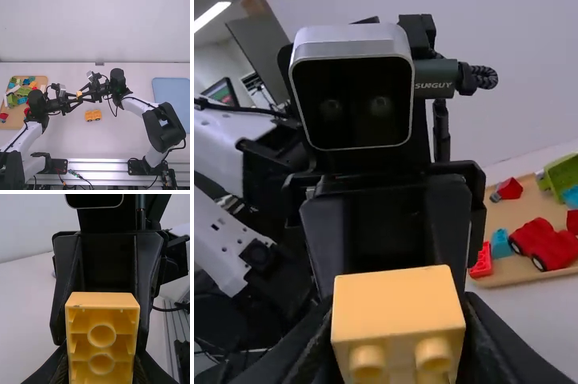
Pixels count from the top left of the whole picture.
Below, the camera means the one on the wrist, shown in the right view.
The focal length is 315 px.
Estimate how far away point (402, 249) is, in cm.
13.8
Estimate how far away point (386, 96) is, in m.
0.113
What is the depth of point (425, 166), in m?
0.159
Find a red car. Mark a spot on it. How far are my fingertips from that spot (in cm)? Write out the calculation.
Where the fingertips would meet: pixel (402, 310), depth ~ 9.5 cm
Red car: pixel (553, 248), depth ~ 41.4 cm
Forward = object depth - fingertip depth = 41.4 - 9.5 = 31.9 cm
Right of the fingertips ~ 20.2 cm
Down from the fingertips ~ 3.5 cm
Straight-line distance = sqrt(forward**2 + right**2 + down**2) = sqrt(31.9**2 + 20.2**2 + 3.5**2) = 37.9 cm
